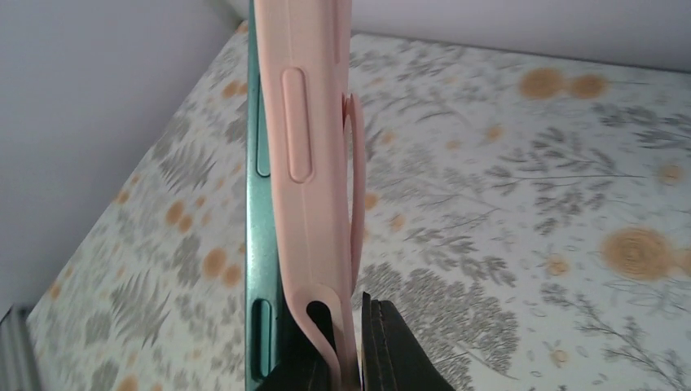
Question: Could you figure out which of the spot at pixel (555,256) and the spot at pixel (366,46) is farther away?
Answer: spot at pixel (366,46)

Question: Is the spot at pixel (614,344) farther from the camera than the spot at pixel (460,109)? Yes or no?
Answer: no

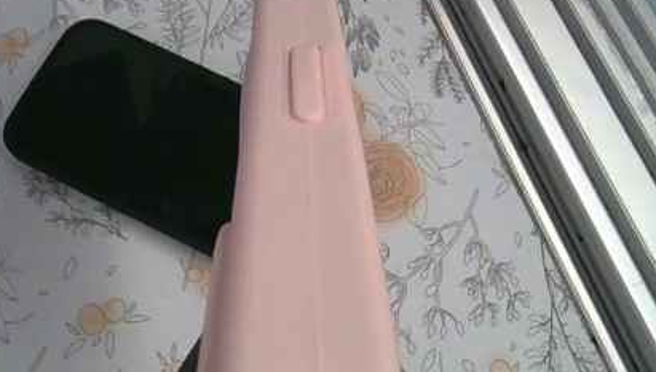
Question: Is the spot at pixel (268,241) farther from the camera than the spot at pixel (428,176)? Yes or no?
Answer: no

